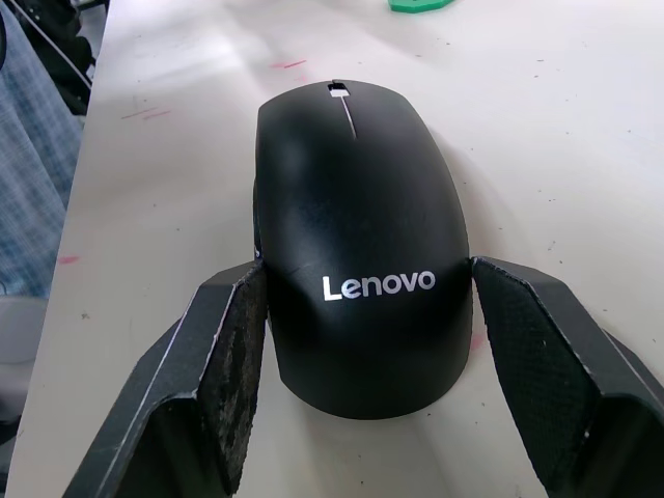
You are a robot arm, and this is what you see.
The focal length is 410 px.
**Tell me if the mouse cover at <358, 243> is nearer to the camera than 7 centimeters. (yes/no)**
No

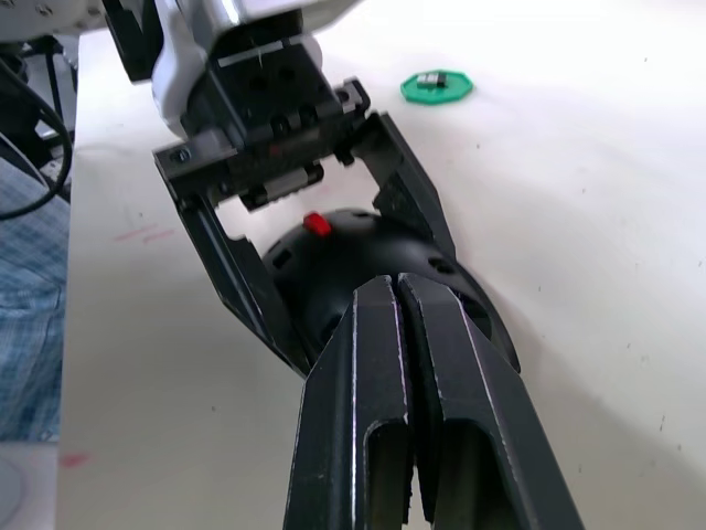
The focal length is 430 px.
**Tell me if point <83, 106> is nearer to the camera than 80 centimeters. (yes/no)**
Yes

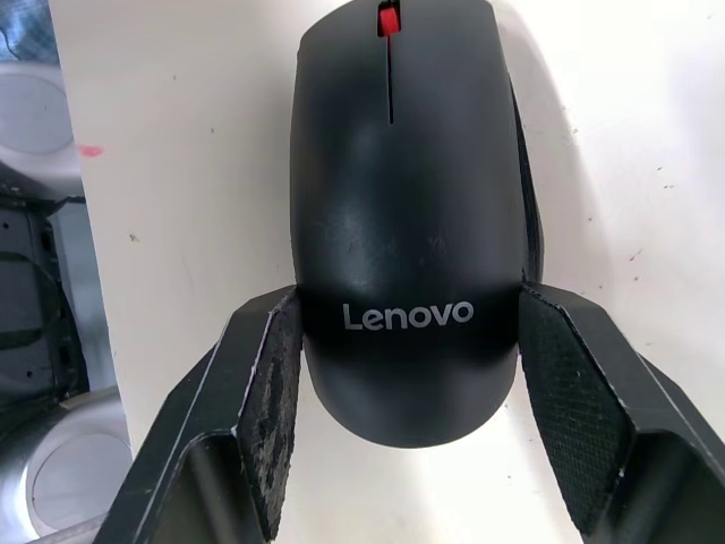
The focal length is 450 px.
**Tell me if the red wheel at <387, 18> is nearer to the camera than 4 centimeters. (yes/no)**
No

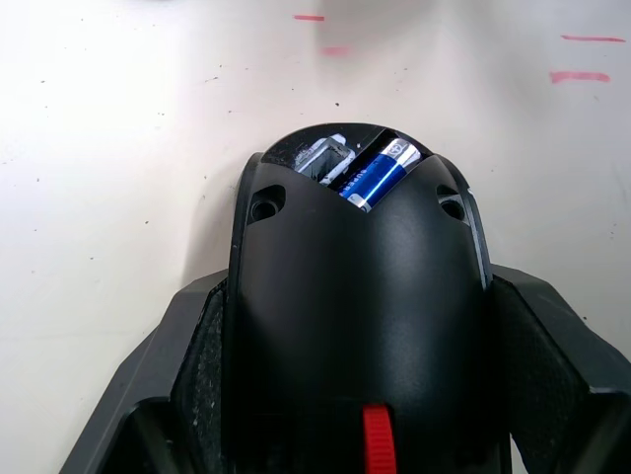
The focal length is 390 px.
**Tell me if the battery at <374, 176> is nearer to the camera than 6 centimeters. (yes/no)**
No

